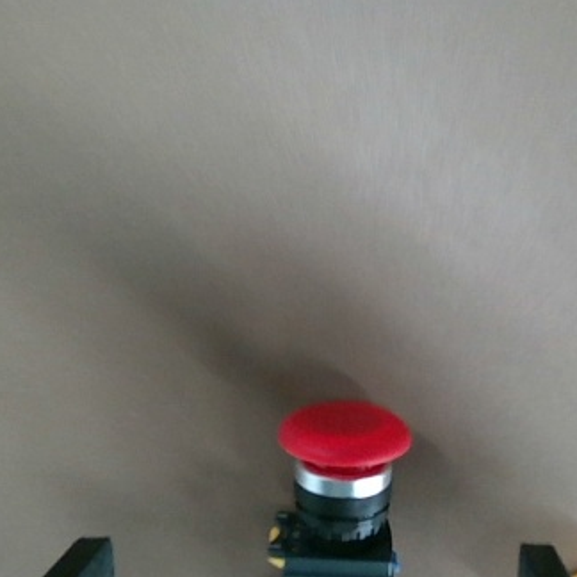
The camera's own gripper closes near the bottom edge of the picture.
- Am I, at my fingertips, closer than 5.3 centimeters to the red button? Write 1 for yes and 0 for no.
- 1
